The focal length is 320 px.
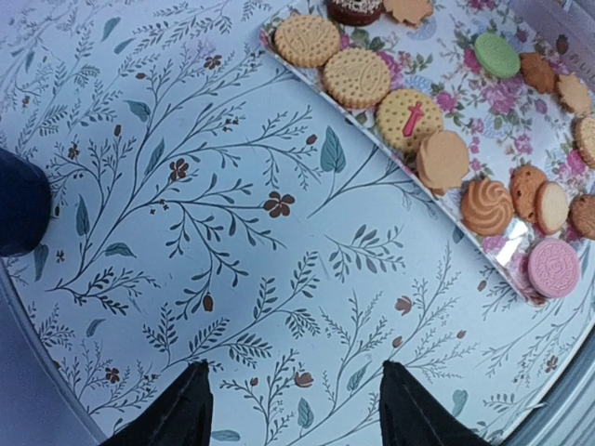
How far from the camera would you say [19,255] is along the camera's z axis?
0.647 feet

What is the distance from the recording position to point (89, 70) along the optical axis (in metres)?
0.229

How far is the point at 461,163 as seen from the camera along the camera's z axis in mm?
185

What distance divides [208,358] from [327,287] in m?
0.093

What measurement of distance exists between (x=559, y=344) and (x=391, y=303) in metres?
0.159

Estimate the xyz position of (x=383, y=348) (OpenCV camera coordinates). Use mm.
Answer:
(58, 85, 189)

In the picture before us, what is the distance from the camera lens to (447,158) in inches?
7.18

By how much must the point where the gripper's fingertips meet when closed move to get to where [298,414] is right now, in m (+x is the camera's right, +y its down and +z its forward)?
(0.002, 0.080, 0.091)

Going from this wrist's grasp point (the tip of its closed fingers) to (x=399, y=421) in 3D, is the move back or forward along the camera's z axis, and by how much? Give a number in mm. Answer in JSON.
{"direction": "back", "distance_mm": 19}

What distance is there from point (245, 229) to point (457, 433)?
0.170 m

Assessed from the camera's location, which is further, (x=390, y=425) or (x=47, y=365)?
(x=47, y=365)

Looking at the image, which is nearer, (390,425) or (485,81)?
(390,425)

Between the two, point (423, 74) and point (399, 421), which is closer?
point (399, 421)

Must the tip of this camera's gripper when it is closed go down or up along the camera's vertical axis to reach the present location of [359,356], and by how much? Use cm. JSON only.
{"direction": "down", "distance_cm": 3.7}

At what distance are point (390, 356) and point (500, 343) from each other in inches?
3.42

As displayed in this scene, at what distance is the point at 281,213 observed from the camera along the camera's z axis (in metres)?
0.204

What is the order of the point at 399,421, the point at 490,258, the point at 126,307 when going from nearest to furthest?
the point at 399,421
the point at 490,258
the point at 126,307

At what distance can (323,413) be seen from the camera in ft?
0.605

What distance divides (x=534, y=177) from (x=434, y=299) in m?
0.120

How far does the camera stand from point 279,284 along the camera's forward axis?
198 millimetres

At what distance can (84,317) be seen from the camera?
0.199 meters

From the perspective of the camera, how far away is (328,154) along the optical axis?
0.681 feet

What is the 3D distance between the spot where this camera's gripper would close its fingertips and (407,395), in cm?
3.8

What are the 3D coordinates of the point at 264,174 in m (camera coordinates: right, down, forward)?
(-0.020, -0.029, 0.208)

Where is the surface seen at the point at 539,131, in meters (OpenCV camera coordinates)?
(0.201, -0.072, 0.200)

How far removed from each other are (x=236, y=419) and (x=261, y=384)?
0.113ft

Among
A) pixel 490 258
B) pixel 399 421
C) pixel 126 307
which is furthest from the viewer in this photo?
pixel 126 307
